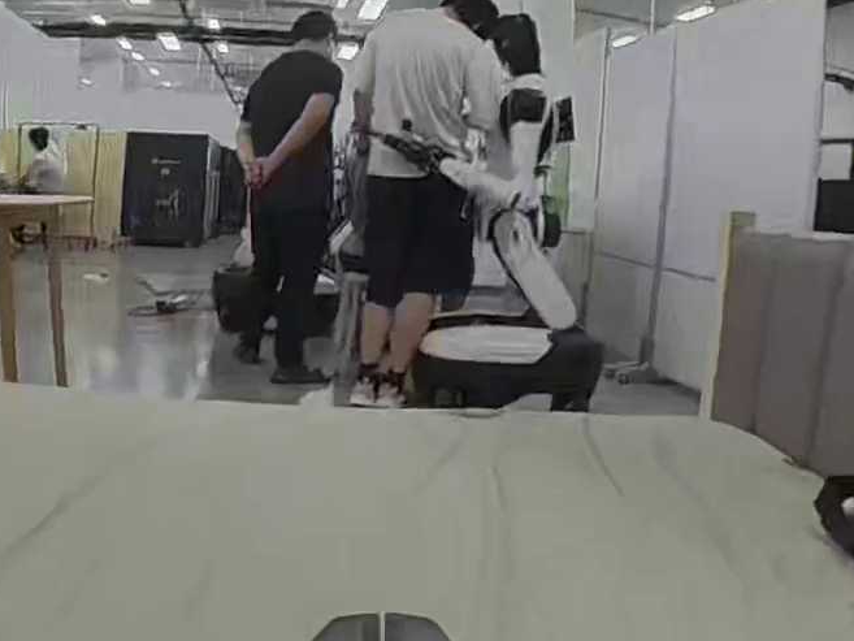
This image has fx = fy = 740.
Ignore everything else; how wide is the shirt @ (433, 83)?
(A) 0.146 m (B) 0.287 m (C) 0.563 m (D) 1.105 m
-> (C)
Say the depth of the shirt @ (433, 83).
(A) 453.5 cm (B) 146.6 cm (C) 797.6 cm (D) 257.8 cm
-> (D)
